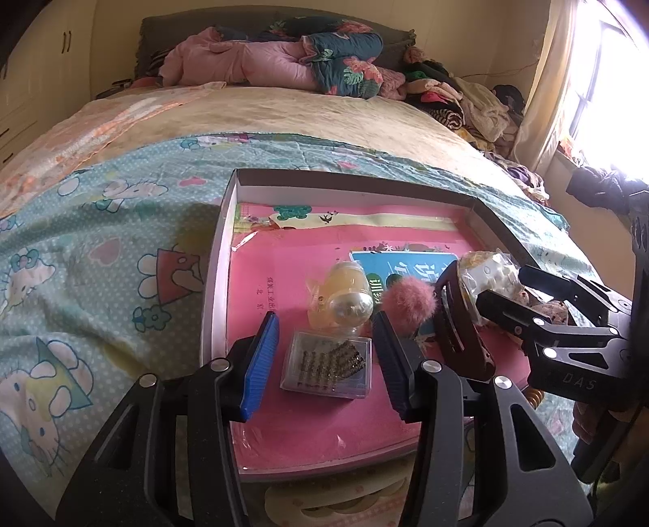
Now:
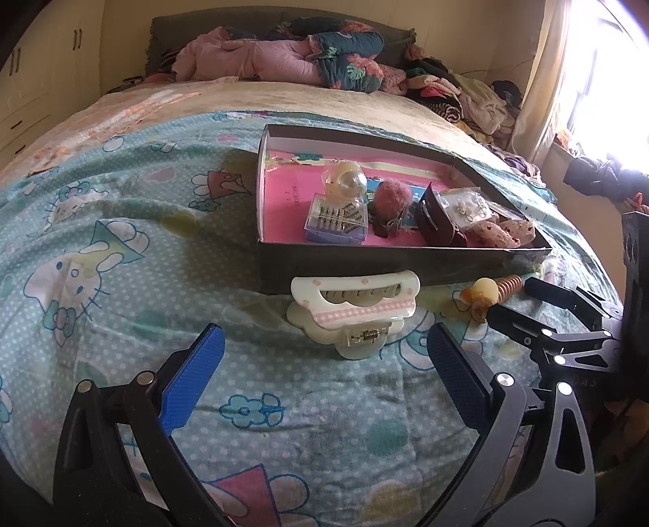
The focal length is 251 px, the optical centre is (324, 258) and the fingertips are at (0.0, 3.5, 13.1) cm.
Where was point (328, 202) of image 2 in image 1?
[315, 339]
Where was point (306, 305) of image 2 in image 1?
[286, 524]
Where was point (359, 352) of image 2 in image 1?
out of view
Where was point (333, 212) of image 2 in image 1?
[322, 359]
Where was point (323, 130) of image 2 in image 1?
[312, 173]
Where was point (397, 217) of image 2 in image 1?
[411, 336]
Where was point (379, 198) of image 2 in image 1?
[390, 314]
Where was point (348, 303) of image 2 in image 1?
[336, 512]
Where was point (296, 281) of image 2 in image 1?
[271, 502]
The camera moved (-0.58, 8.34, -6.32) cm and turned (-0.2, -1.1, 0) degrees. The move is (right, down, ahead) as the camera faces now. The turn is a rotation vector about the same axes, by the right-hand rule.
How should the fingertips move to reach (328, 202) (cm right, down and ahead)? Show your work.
Same point in image 1: (315, 339)
Lens distortion: small
With the camera's turn undone = (315, 339) rotated by (0.2, 1.1, 0) degrees = (320, 338)
Shift in y = 338 - 202 = 136 px
Pixels from centre = 338 - 258 = 80 px
Depth = (focal length · move down - pixels from centre · move ahead) / shift = (251 · 8.34 - 80 · (-6.32)) / 136 = (2093.34 - (-505.6)) / 136 = 2598.94 / 136 = 19.1 cm
Right of the camera = (x - centre x) · depth / focal length = (328 - 324) · 19.1 / 251 = 0.3 cm
Down from the camera = (y - centre y) · depth / focal length = (202 - 258) · 19.1 / 251 = -4.3 cm
Offset = (right, down, depth) - fingertips = (0.3, -4.3, 19.1) - (0.0, 3.5, 13.1) = (0.3, -7.8, 6.0) cm
Between the fingers? no
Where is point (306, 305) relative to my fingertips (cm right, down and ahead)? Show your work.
Same point in image 1: (286, 524)
Lens distortion: too large to triangulate
Depth by eye ≈ 11.7 cm
Right of the camera = (x - centre x) · depth / focal length = (306 - 324) · 11.7 / 251 = -0.8 cm
Down from the camera = (y - centre y) · depth / focal length = (305 - 258) · 11.7 / 251 = 2.2 cm
Offset = (right, down, depth) - fingertips = (-0.8, 2.2, 11.7) - (0.0, 3.5, 13.1) = (-0.8, -1.3, -1.4) cm
Between the fingers? maybe
